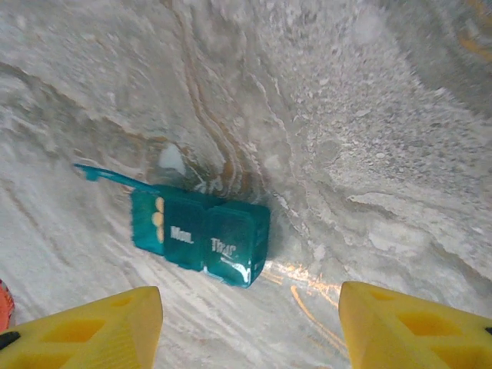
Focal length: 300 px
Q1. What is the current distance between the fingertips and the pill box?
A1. Approximately 0.069 m.

